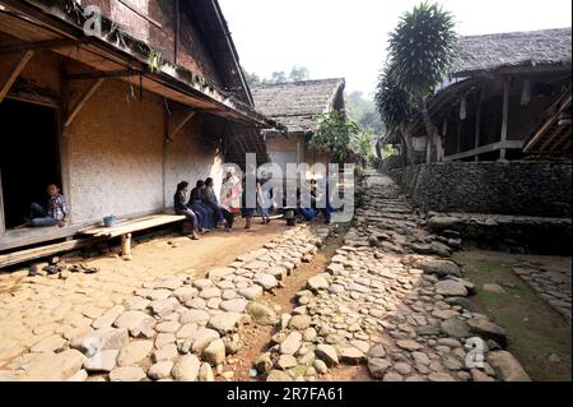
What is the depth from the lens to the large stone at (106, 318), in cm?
355.9
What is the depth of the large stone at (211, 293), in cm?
439.1
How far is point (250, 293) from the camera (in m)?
4.549
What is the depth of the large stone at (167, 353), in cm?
312.7
